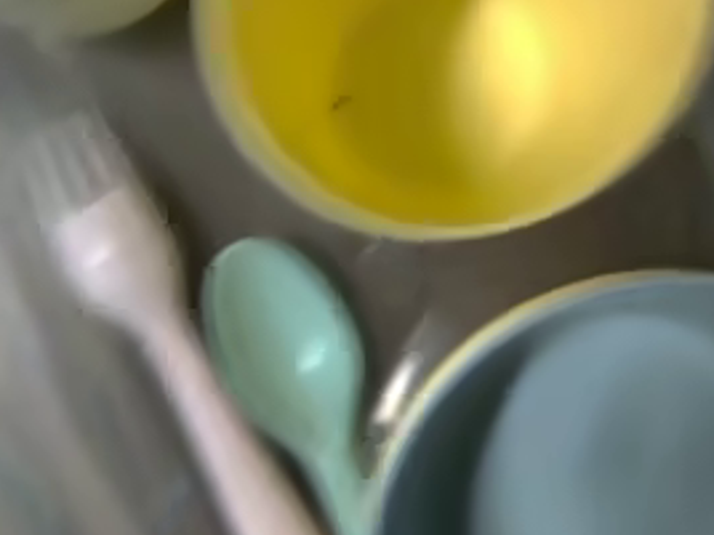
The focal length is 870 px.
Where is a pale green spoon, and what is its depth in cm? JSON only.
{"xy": [275, 318], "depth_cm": 22.0}
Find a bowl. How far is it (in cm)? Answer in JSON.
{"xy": [686, 509], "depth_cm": 20.5}
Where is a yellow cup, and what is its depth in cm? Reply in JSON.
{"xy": [459, 30], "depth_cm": 20.2}
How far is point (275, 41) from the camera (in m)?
0.16
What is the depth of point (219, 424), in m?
0.22
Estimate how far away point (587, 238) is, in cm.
22.2
